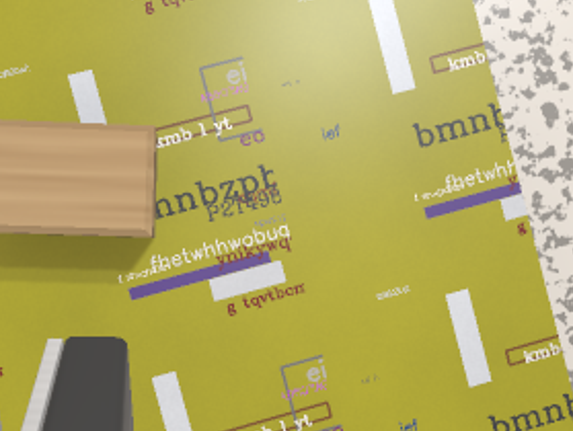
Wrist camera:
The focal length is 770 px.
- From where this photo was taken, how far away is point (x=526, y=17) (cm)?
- 20.6cm
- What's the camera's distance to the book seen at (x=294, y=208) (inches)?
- 7.0in
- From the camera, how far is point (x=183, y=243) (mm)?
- 174mm
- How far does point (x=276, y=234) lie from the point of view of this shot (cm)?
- 17.7cm
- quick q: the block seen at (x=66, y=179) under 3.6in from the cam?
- No
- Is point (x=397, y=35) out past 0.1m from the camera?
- Yes
